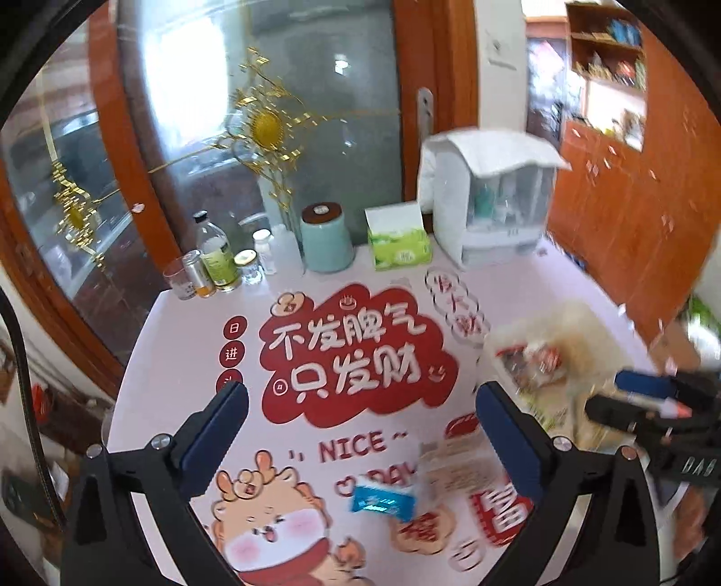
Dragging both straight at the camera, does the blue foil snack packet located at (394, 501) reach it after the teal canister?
no

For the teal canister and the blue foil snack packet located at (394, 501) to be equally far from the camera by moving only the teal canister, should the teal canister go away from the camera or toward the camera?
toward the camera

